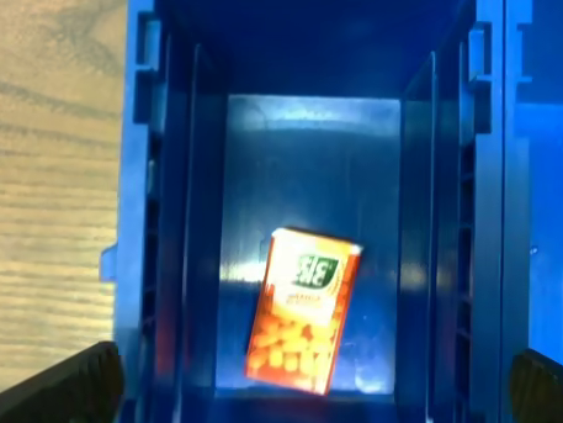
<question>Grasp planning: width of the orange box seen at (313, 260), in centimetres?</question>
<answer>3.5 centimetres</answer>
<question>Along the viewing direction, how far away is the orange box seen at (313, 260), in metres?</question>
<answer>0.161 metres</answer>
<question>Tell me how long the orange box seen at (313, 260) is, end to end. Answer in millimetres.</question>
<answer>62 millimetres</answer>
